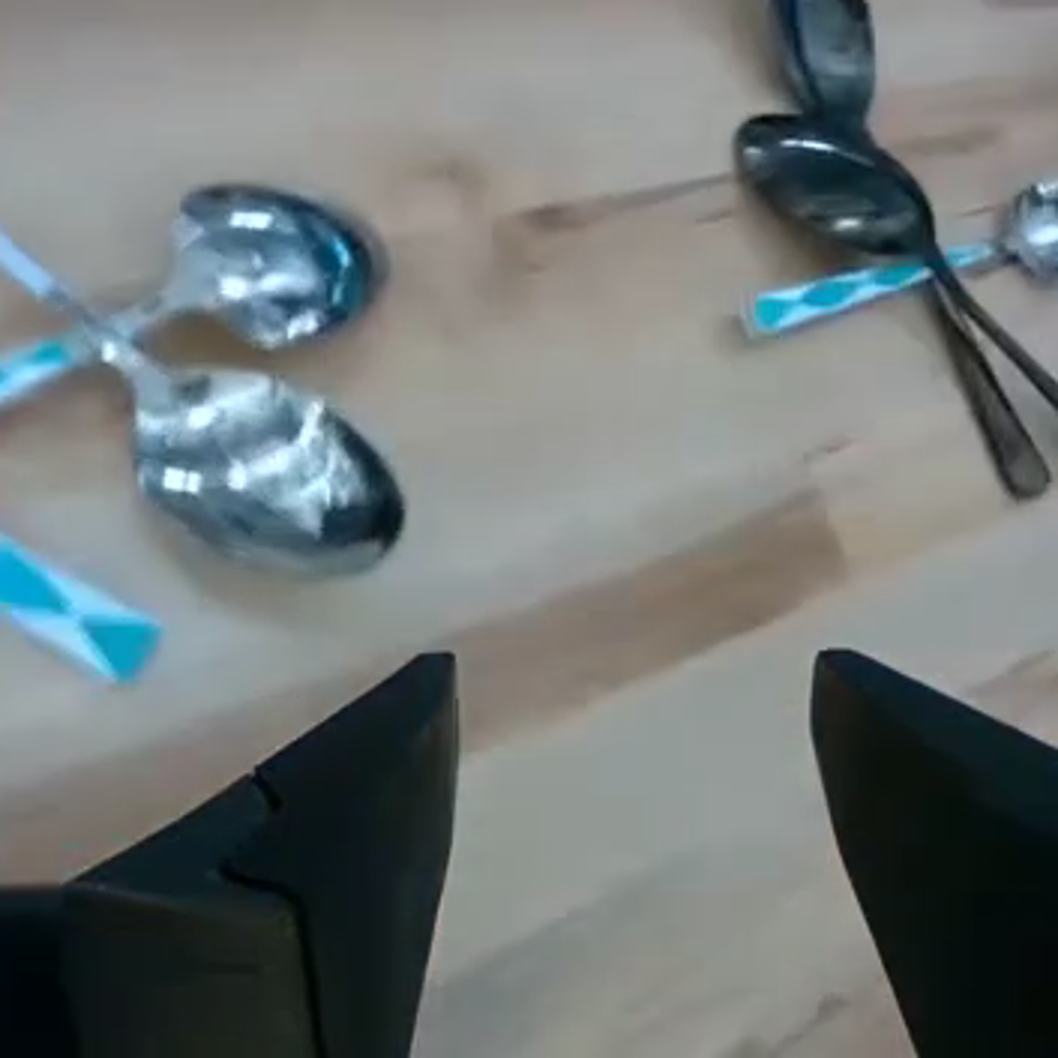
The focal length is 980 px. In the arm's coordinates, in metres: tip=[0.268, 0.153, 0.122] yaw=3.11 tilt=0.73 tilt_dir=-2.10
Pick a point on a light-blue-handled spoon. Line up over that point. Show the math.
Light-blue-handled spoon: at (855, 289)
Going straight down, the gripper lands at: (375, 754)
Gap right in the image ~ 0.137 m
Gap up in the image ~ 0.139 m
Image right, in the arm's axes = (cos(yaw), sin(yaw)) = (cos(3.11), sin(3.11)) = (-1.000, 0.032)
Image up, in the arm's axes = (-sin(yaw), cos(yaw)) = (-0.032, -1.000)
Move = gap right * image right + gap up * image up = 0.137 * (-1.000, 0.032) + 0.139 * (-0.032, -1.000) = (-0.141, -0.135) m
New position = tip + move = (0.268, 0.153) + (-0.141, -0.135) = (0.127, 0.018) m
Distance to move = sqrt((-0.141)**2 + (-0.135)**2) = 0.195 m
Lined up to begin with (within 0.02 m)? 0.195 >= 0.02, so no
